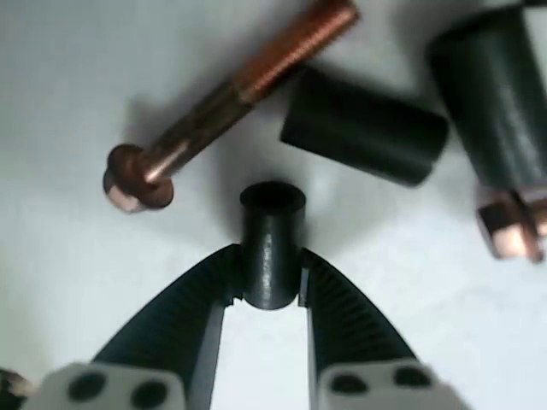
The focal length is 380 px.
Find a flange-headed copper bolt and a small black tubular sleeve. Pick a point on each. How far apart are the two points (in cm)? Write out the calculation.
Flange-headed copper bolt: at (230, 93), depth ≈ 8.9 cm
Small black tubular sleeve: at (272, 230), depth ≈ 10.3 cm
Gap in the image plane ≈ 3.4 cm
Depth gap = 10.3 - 8.9 = 1.4 cm
Distance = sqrt(gap in the image plane^2 + depth gap^2) = sqrt(3.4^2 + 1.4^2) = 3.7 cm
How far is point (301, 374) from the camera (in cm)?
15.4
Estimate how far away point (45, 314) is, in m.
0.162
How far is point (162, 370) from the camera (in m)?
0.078
